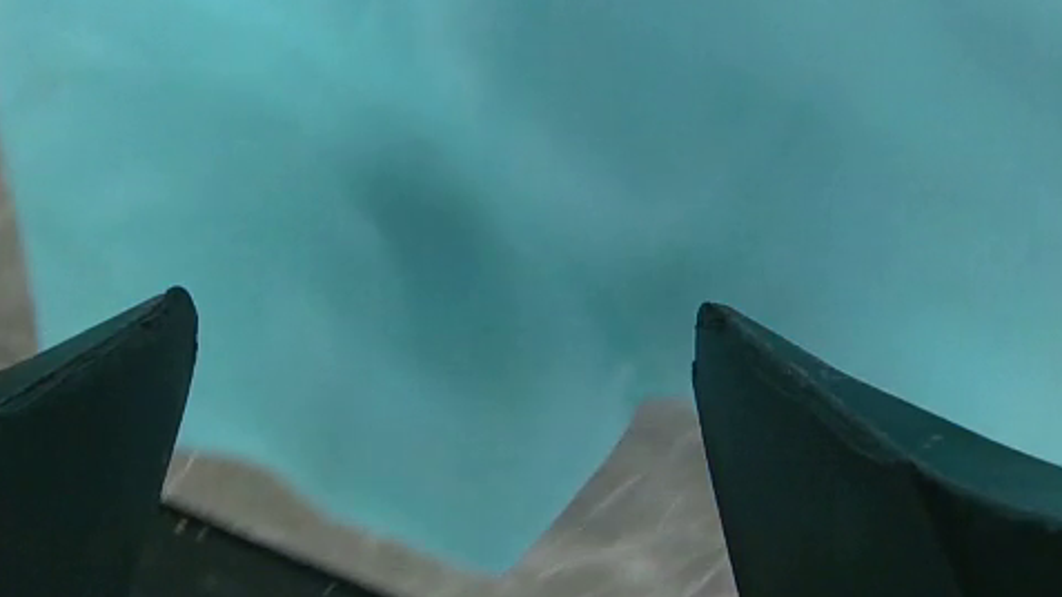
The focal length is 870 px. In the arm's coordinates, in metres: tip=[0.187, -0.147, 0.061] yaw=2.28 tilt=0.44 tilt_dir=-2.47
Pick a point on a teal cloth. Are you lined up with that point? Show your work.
Teal cloth: pixel (461, 25)
Going straight down, the gripper lands at: (447, 190)
Error right in the image: about 0.003 m
Error up in the image: about 0.038 m
Image right, in the arm's axes = (cos(yaw), sin(yaw)) = (cos(2.28), sin(2.28)) = (-0.651, 0.759)
Image up, in the arm's axes = (-sin(yaw), cos(yaw)) = (-0.759, -0.651)
Move = error right * image right + error up * image up = 0.003 * (-0.651, 0.759) + 0.038 * (-0.759, -0.651) = (-0.031, -0.022) m
Target = tip + move = (0.187, -0.147) + (-0.031, -0.022) = (0.156, -0.169) m
Distance to move = sqrt((-0.031)^2 + (-0.022)^2) = 0.038 m
Lined up (within 0.02 m)? 0.038 >= 0.02, so no
